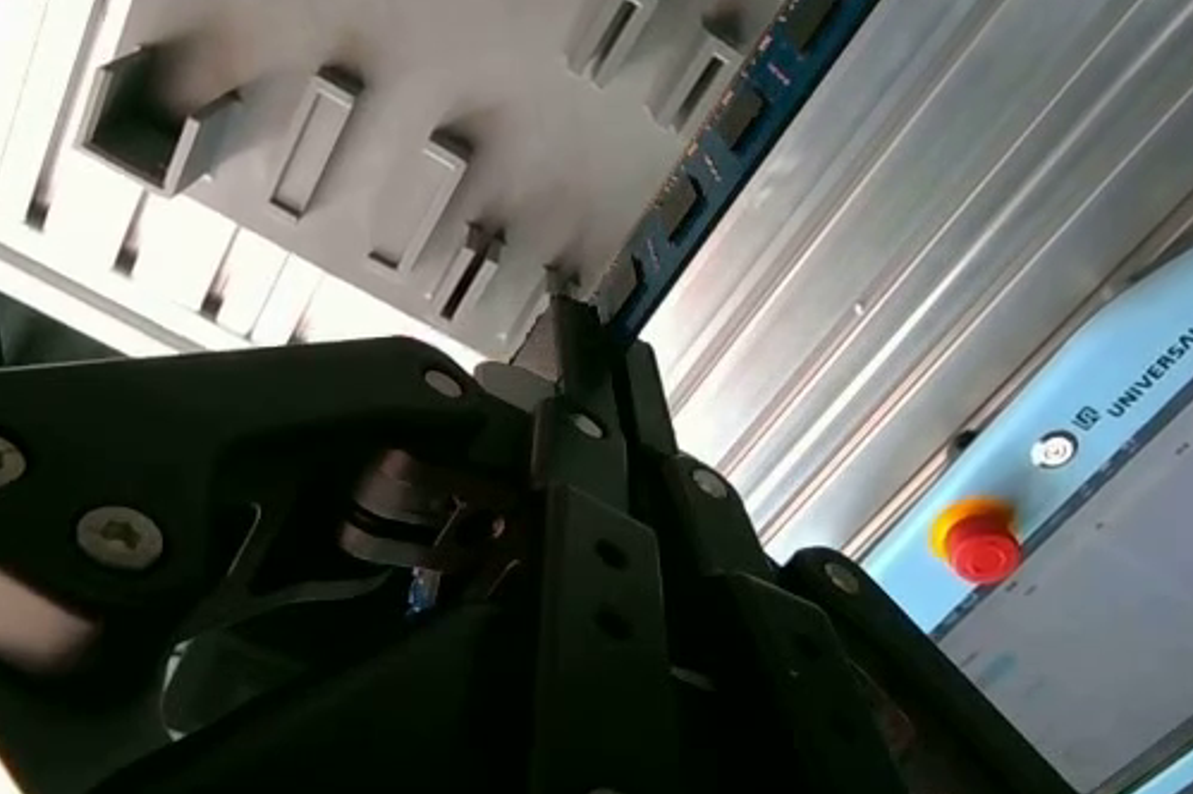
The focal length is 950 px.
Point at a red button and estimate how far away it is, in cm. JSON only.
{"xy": [981, 544], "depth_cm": 39.4}
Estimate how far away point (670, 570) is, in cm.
11.8
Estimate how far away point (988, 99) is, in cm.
35.3
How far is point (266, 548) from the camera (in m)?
0.10
